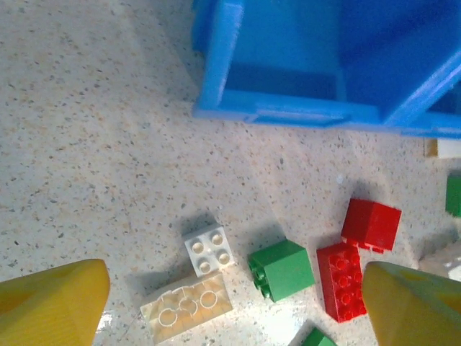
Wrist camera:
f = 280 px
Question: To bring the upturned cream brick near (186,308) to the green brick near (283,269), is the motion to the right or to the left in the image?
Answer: right

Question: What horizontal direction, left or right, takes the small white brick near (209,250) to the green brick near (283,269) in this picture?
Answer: right

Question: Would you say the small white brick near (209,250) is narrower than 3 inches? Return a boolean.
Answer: true

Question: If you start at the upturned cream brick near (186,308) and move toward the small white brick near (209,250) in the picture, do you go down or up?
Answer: up

